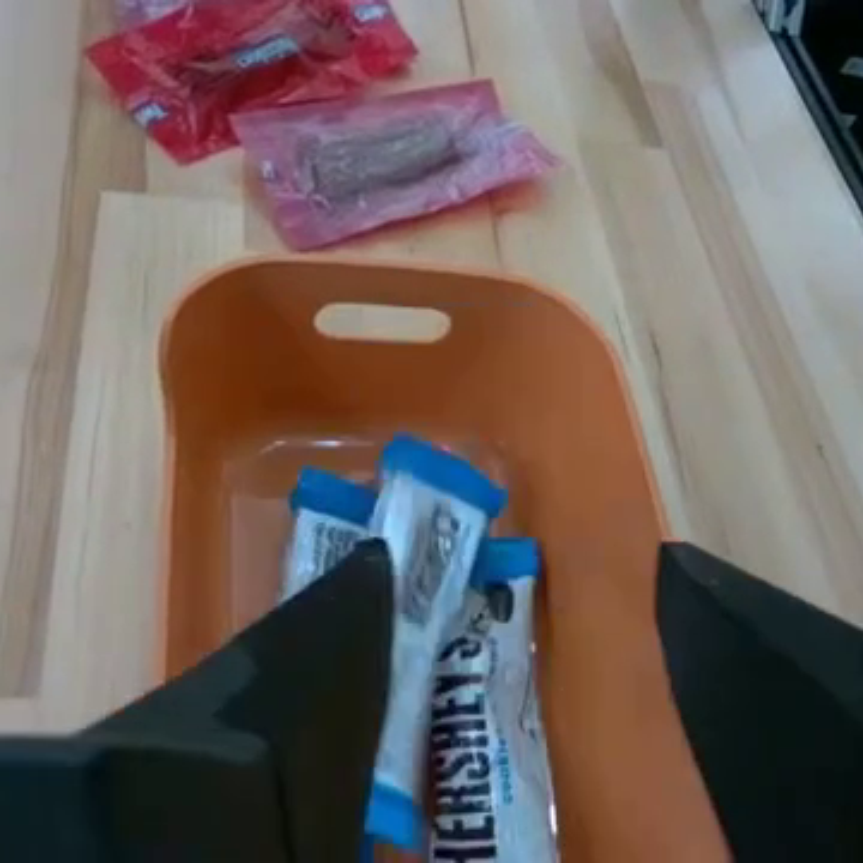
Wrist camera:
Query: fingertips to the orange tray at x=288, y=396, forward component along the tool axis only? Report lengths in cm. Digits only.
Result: 9.7
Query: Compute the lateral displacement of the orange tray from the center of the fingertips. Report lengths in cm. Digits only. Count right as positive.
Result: -5.4
